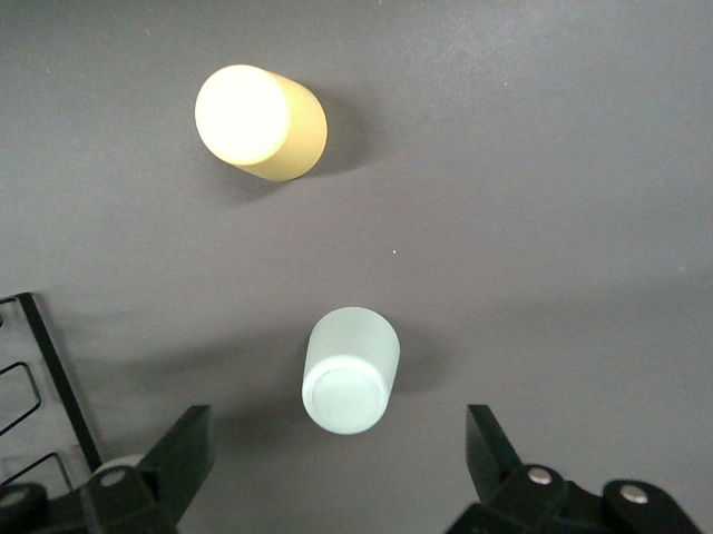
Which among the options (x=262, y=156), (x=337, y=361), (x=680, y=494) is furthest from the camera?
(x=680, y=494)

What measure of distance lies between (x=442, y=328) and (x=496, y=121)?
0.166 meters

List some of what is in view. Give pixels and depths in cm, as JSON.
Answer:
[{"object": "green cup", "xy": [351, 371], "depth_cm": 27.3}, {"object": "holder", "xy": [33, 368], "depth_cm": 37.6}, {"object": "yellow cup", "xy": [259, 121], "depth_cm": 24.6}]

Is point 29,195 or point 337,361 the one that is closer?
point 337,361

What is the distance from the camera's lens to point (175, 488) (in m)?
0.123

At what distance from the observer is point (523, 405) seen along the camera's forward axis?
366 mm

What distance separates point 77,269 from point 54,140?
0.341 ft

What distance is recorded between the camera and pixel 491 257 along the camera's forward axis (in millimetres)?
341

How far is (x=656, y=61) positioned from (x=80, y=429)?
55.5 cm

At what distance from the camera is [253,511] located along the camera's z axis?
0.397m

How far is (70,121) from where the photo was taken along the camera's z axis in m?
0.332

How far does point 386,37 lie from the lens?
1.021 ft

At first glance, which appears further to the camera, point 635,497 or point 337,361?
point 337,361

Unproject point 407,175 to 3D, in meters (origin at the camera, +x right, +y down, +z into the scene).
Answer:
(0.037, -0.072, 0.330)

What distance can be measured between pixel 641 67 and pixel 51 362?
528 millimetres

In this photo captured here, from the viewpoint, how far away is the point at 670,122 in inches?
12.42

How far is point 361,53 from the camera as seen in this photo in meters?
0.314

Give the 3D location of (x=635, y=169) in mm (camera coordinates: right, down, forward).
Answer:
(209, -75, 323)
